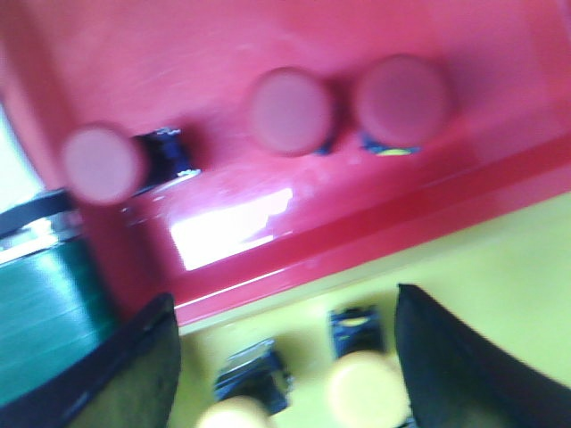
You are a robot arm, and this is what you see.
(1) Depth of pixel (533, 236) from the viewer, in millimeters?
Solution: Roughly 252 millimeters.
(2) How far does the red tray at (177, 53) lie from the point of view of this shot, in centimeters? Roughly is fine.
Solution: About 27 centimeters from the camera.
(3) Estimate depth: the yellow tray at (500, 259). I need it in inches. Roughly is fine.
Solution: It's 10 inches away.
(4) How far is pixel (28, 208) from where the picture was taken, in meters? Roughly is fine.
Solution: Around 0.21 meters.
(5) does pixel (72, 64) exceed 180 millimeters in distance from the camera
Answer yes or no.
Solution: yes
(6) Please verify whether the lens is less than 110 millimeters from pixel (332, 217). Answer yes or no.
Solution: no
